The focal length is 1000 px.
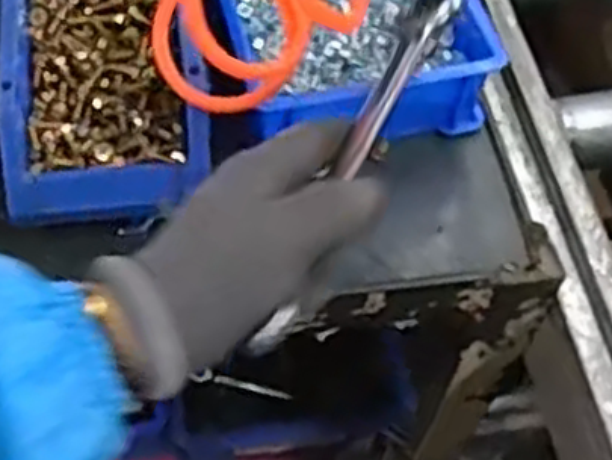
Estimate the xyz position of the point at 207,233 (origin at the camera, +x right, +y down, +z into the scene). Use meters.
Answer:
(-0.041, 0.001, 0.418)

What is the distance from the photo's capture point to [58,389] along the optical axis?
0.366 m

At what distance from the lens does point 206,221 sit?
420 mm

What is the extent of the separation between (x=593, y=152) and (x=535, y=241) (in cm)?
12.0

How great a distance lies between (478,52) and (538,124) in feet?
0.242

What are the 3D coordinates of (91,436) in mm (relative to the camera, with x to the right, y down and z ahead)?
(-81, 77, 378)

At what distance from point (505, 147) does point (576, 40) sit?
0.648 m

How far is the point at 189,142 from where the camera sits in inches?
21.53

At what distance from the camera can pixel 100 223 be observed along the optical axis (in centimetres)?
55.5

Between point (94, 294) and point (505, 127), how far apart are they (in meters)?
0.335

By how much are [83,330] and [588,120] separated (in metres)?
0.405

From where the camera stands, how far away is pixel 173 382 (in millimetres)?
412

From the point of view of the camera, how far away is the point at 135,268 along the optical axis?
0.410 m

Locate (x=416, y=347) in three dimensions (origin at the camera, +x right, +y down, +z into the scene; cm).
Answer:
(9.0, 9.7, 87.8)

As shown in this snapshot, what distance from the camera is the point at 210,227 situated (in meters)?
0.419

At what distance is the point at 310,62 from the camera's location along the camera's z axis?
0.604 meters

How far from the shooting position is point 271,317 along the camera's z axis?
0.414 meters

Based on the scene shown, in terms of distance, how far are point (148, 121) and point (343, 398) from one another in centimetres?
41.9
